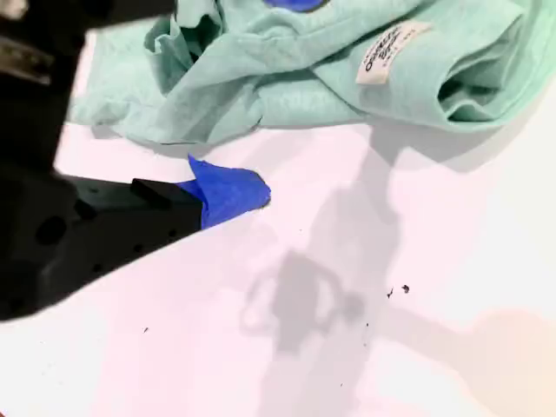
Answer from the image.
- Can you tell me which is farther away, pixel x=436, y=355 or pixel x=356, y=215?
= pixel x=356, y=215
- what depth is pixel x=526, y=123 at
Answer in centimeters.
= 11.4
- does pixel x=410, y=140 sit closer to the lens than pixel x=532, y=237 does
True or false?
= False
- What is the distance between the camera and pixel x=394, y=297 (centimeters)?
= 13.8
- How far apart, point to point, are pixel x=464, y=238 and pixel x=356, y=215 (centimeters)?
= 4.4
